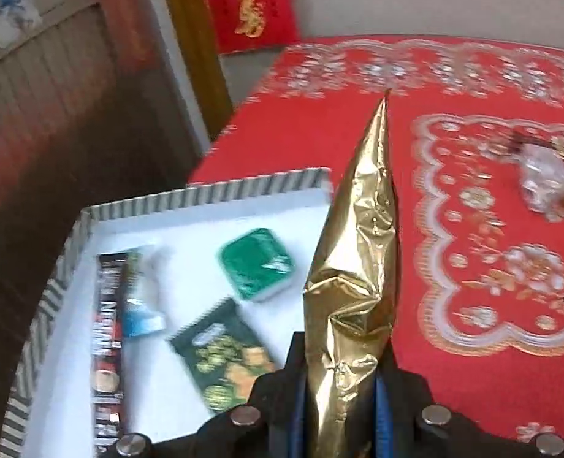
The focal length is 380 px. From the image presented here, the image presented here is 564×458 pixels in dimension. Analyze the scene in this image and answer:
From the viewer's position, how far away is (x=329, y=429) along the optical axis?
8.3cm

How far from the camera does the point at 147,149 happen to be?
0.622 m

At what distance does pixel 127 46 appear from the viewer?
0.531 m

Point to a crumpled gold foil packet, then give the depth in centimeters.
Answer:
(354, 290), 10.4 centimeters

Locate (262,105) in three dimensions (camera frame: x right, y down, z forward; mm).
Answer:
(-27, -156, 460)

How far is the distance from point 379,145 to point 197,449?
104mm

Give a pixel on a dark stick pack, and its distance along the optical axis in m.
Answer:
[108, 339], 0.223 m

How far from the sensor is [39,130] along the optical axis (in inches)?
15.60

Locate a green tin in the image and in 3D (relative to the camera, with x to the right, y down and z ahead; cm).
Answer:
[255, 256], at (-1.8, 1.9, 25.4)

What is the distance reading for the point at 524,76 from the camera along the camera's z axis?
424 mm

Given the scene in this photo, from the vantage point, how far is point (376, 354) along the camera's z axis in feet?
0.309

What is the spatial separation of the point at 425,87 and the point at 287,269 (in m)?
0.325

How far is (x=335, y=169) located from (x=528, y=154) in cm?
17.3

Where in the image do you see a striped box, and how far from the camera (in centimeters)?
(222, 192), 29.5 centimeters

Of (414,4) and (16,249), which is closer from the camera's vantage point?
(16,249)

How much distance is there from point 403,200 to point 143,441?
26.6 centimetres

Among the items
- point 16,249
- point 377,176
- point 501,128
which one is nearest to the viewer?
point 377,176

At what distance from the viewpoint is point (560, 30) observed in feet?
1.562

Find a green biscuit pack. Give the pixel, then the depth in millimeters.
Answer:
[222, 357], 213 millimeters

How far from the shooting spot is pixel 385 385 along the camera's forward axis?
0.085 metres

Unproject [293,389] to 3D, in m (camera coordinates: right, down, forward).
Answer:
(0.002, 0.040, 0.089)

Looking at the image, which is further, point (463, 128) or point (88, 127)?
point (88, 127)
